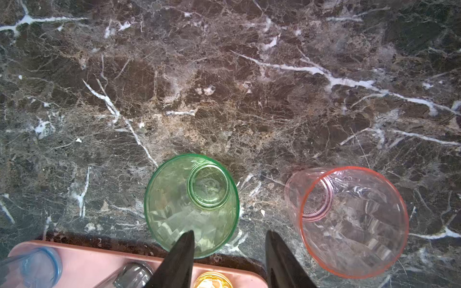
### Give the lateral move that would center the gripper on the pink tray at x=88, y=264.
7.9 inches to the left

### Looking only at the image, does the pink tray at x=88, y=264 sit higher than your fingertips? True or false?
false

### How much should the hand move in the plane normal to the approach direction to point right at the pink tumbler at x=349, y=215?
6.5 inches to the right / 3.3 inches down

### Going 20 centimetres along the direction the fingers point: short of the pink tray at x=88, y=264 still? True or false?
false

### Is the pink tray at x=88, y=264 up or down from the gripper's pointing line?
down

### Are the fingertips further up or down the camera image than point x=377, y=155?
down

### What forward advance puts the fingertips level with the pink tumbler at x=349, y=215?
about 3.6 inches

